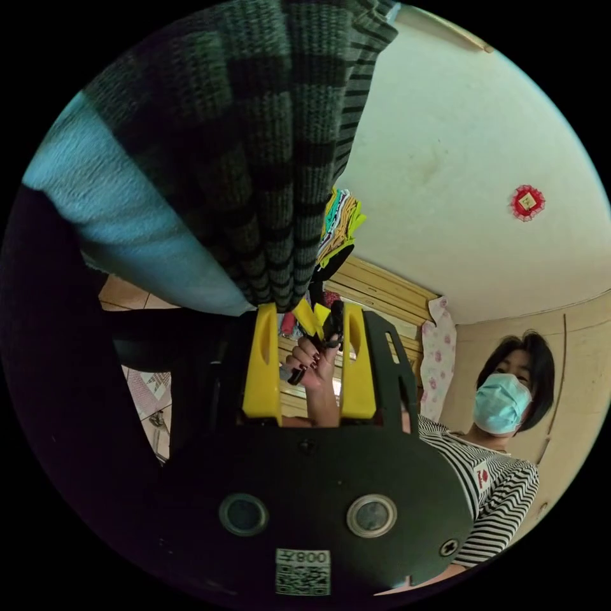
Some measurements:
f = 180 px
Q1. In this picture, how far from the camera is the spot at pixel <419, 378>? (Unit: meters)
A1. I'd estimate 1.618 meters.

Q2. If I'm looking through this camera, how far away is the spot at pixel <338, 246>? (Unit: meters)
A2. Roughly 0.884 meters from the viewpoint.

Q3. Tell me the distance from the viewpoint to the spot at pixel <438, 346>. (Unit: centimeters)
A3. 173.9 centimeters or so.

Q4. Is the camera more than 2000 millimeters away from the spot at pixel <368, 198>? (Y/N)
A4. N

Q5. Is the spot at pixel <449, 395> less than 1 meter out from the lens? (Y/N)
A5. N

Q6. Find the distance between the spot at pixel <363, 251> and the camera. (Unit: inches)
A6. I'd say 66.7 inches.

